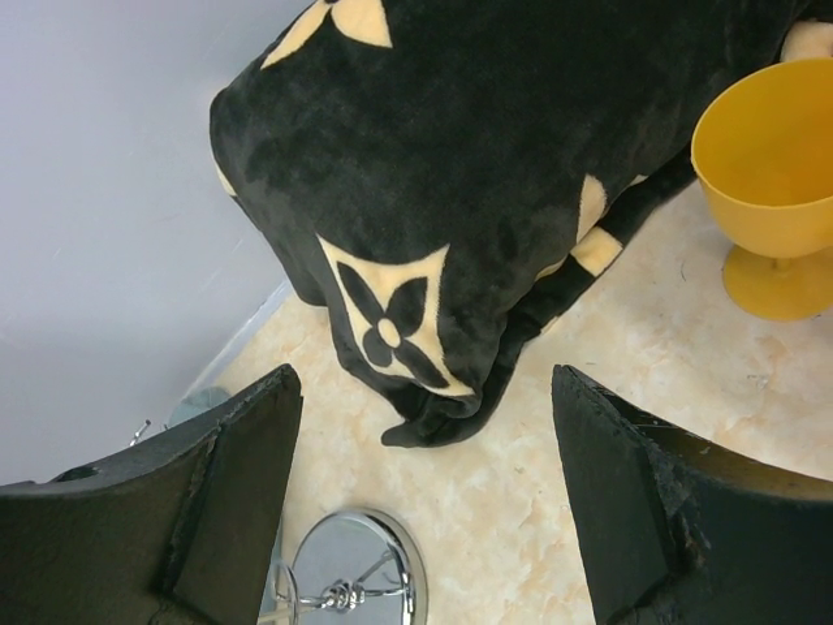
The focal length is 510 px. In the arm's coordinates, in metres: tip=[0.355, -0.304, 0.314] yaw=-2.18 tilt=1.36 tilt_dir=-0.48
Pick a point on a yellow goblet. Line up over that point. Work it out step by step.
Yellow goblet: at (762, 146)
Where the gripper would land: (641, 487)
Gap right in the picture ≈ 0.119 m
Gap up in the picture ≈ 0.160 m
Picture right, in the arm's axes = (cos(yaw), sin(yaw)) = (cos(-2.18), sin(-2.18)) = (-0.572, -0.820)
Picture up, in the arm's axes = (-sin(yaw), cos(yaw)) = (0.820, -0.572)
Move = gap right * picture right + gap up * picture up = 0.119 * (-0.572, -0.820) + 0.160 * (0.820, -0.572) = (0.063, -0.189) m
New position = tip + move = (0.355, -0.304) + (0.063, -0.189) = (0.418, -0.493) m
Distance to move = sqrt(0.063^2 + (-0.189)^2) = 0.199 m
Lined up before the move (within 0.02 m)? 0.199 >= 0.02, so no
